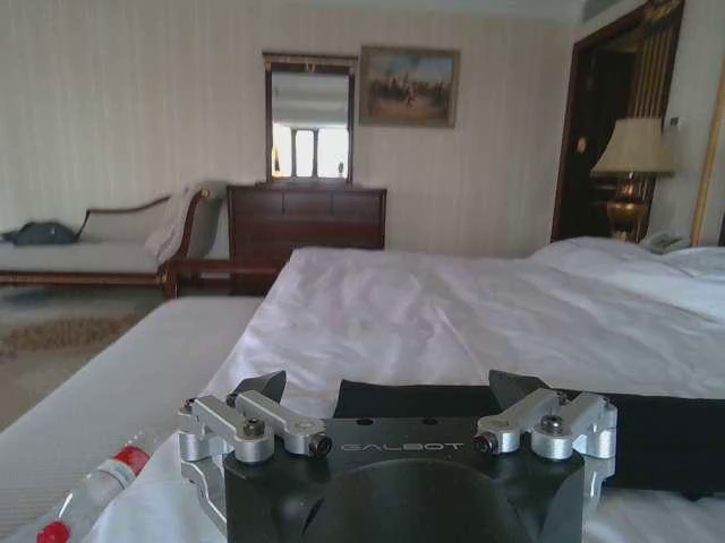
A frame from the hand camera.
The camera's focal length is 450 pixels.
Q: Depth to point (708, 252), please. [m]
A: It's 1.813 meters away.
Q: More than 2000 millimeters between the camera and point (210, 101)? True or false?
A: True.
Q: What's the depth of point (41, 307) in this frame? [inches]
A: It's 118.5 inches away.
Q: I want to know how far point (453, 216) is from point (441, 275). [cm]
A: About 255.1 centimeters.
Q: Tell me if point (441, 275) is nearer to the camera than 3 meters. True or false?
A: True.
